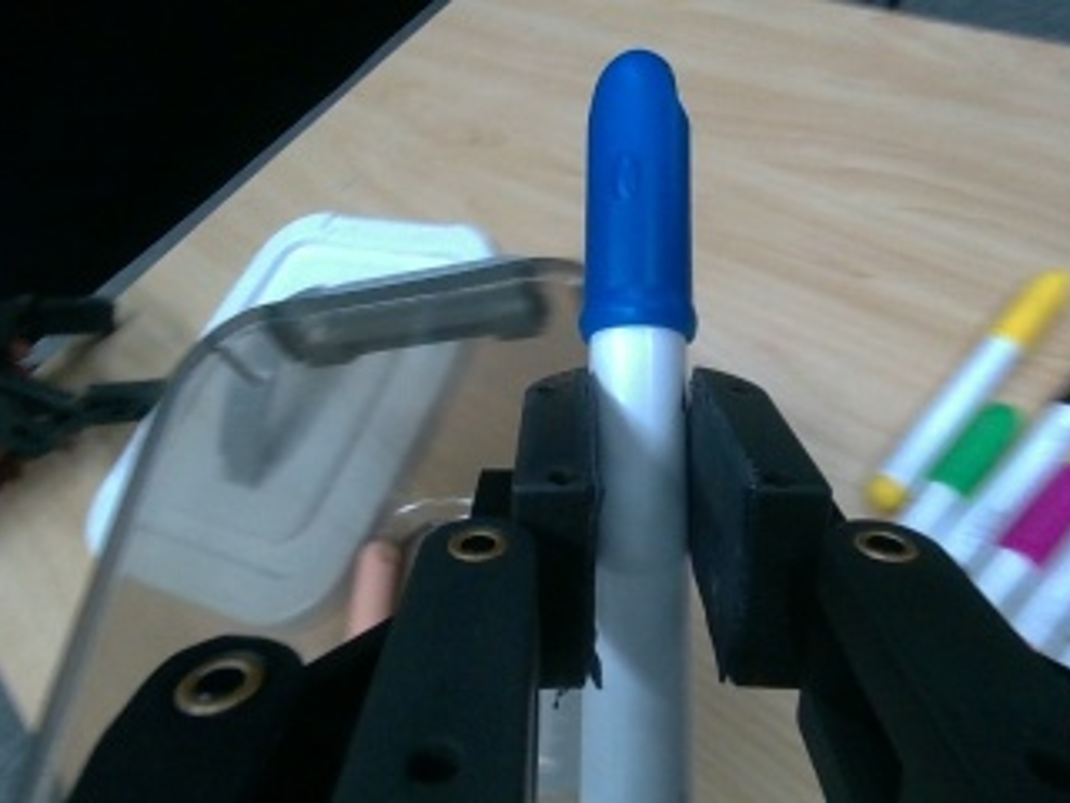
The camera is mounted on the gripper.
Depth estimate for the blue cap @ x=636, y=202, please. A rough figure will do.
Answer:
roughly 11 cm
